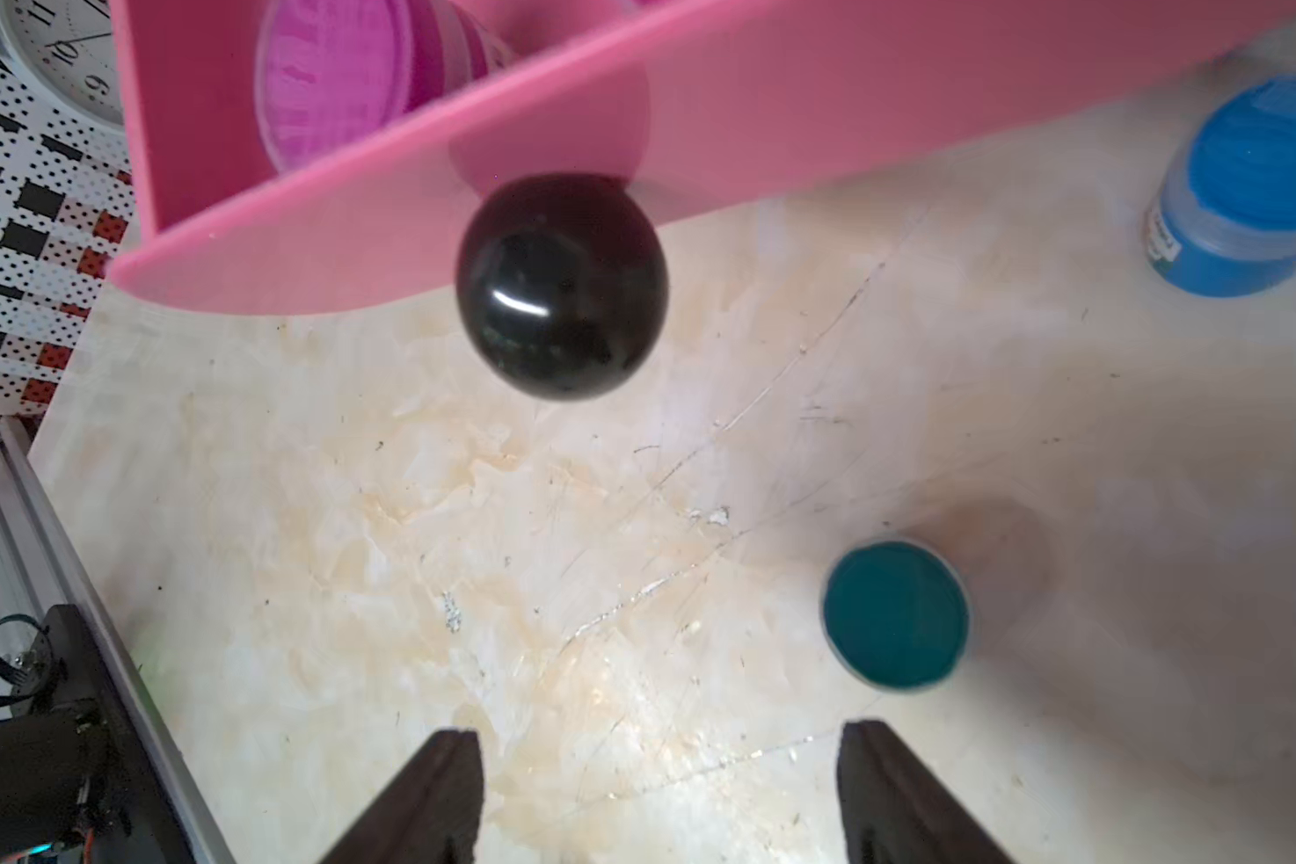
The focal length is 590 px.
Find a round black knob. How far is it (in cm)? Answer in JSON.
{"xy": [560, 255], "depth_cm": 7.5}
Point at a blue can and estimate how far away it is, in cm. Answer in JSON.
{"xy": [1292, 156], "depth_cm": 11.7}
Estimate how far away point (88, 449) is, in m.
0.400
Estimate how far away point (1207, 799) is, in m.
0.132
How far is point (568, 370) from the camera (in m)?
0.082
